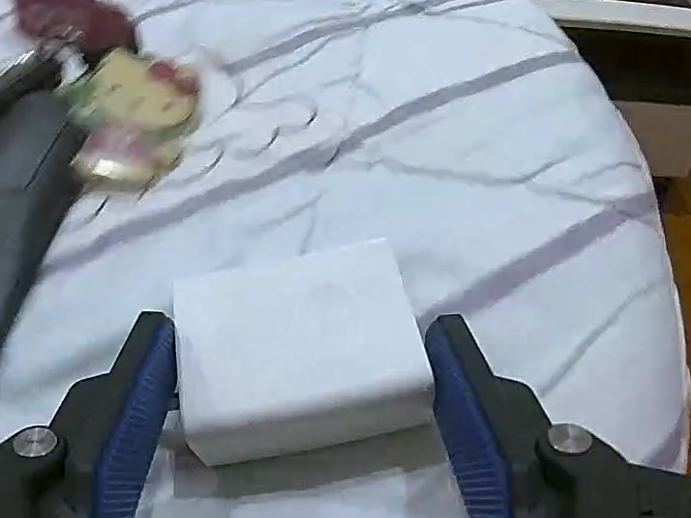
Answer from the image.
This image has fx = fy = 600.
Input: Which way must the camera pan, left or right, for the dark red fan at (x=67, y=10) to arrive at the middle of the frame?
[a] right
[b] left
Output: [b]
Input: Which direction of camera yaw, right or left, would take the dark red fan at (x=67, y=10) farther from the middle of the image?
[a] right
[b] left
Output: [a]
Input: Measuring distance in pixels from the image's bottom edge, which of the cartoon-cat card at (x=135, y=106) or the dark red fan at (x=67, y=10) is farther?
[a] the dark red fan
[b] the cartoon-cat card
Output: [a]
